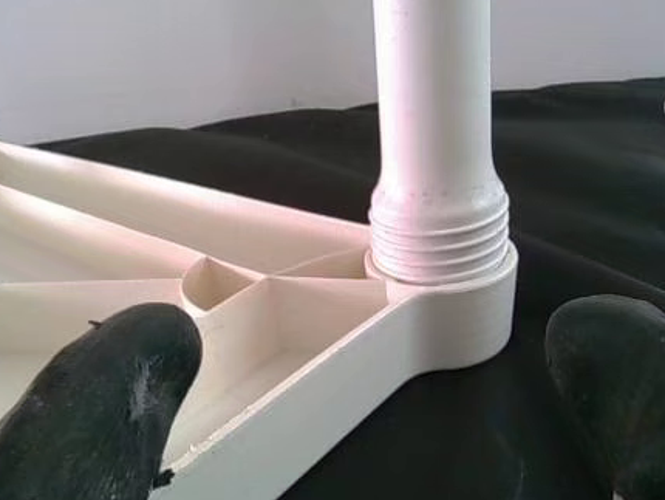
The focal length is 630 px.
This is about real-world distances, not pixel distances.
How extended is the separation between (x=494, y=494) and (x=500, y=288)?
0.212ft

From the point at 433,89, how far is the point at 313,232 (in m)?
0.084

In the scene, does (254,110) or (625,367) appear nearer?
(625,367)

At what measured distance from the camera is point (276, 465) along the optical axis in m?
0.168

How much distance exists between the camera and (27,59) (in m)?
0.563

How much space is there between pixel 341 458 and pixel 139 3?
47.2 cm

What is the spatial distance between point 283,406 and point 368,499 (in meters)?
0.038

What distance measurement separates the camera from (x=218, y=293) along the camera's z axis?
22.4cm

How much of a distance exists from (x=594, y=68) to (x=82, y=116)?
445 millimetres

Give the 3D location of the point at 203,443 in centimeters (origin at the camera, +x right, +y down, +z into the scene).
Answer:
(-3.1, 4.6, 14.8)

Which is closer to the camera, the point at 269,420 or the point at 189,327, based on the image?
the point at 189,327

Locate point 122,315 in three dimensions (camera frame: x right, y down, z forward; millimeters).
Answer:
(-29, 9, 88)

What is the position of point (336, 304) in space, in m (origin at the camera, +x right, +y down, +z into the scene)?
(0.001, 0.019, 0.217)

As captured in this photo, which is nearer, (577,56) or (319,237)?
(319,237)

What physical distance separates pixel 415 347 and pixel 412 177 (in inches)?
2.20

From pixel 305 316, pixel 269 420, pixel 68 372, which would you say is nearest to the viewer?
pixel 68 372

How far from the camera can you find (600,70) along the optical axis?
0.518 metres

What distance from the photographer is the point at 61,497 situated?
6.0 centimetres

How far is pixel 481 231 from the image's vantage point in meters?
0.197

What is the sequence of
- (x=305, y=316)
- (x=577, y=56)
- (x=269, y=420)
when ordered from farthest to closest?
(x=577, y=56), (x=305, y=316), (x=269, y=420)

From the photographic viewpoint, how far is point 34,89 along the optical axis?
572 millimetres

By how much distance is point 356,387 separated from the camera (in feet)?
0.617

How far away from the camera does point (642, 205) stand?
0.314 m
